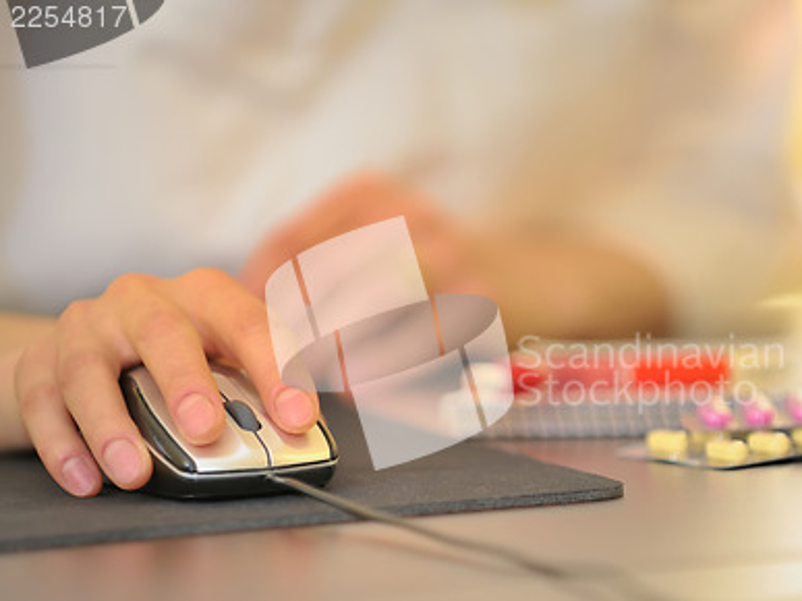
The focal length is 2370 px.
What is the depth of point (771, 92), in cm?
109.8
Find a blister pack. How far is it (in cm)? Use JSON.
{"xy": [780, 427], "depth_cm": 80.3}
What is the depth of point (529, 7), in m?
1.058
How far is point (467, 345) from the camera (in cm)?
96.0
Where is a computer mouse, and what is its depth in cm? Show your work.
Location: (233, 446)
Edges: (131, 417), (334, 467)
Span in pixels = √((334 − 131)² + (467 − 417)²) = 209 px
Real span ≈ 6.4 cm
Depth = focal length × real span / span in pixels = 2370 × 6.4 / 209 = 72.6 cm
